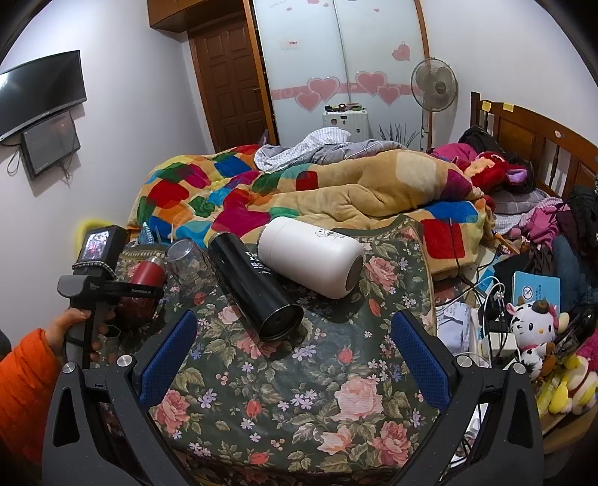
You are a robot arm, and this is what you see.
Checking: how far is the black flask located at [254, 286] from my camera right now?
277 millimetres, roughly.
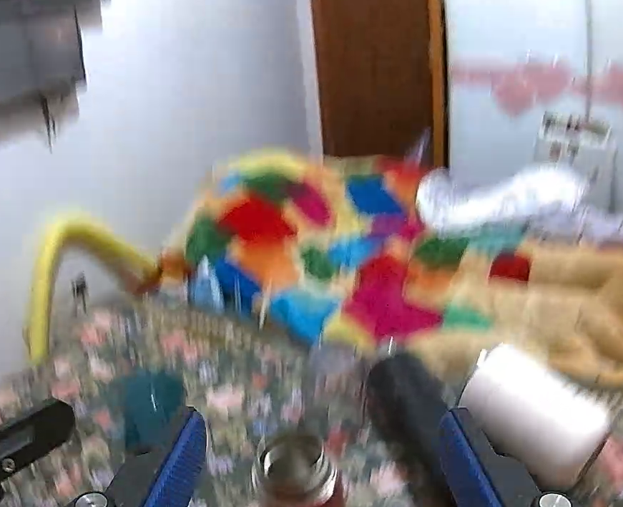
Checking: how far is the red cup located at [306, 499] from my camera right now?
246 millimetres, roughly.
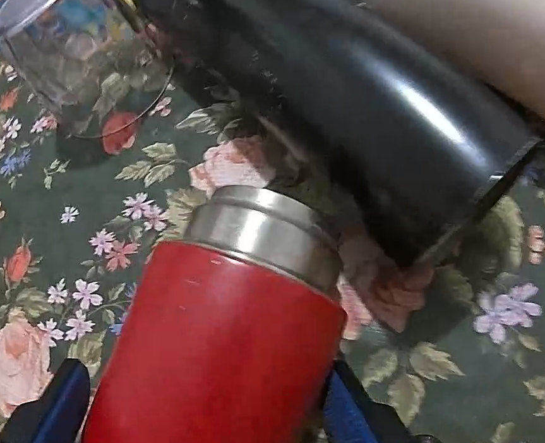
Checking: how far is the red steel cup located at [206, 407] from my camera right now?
78 millimetres, roughly.
